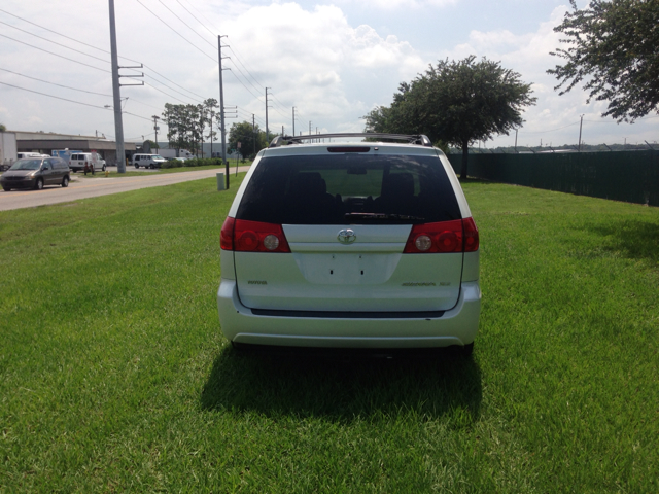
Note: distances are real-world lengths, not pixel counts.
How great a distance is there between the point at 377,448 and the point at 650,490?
4.50 ft

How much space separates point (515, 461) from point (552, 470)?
0.62 feet

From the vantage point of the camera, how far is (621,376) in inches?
148

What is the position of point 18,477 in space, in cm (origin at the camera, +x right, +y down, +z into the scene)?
(-164, 121, 272)

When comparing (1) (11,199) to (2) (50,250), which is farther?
(1) (11,199)

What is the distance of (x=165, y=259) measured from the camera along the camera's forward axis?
8.16 m

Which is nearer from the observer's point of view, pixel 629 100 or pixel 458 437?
pixel 458 437

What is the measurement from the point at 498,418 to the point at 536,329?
176cm

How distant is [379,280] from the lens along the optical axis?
3393mm

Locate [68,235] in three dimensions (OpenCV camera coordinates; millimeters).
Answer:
(-5874, -266, 11625)

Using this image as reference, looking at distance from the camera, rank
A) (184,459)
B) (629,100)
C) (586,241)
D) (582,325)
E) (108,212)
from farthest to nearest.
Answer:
(108,212), (629,100), (586,241), (582,325), (184,459)

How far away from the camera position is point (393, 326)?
3.34 meters

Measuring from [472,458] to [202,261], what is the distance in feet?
19.3

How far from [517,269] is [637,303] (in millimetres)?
1867

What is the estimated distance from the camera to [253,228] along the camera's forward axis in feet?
11.5

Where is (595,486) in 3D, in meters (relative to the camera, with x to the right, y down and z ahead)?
(1.33, 1.20, 2.58)

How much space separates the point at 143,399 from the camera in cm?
354

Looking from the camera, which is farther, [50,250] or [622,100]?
[622,100]

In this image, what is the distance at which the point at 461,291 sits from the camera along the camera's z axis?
11.4ft

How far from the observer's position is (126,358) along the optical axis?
13.8 feet

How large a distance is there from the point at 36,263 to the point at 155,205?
11.0 metres

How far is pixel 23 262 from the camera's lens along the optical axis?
8.35 metres

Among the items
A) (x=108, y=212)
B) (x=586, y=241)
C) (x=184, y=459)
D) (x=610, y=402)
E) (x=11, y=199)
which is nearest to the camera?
(x=184, y=459)
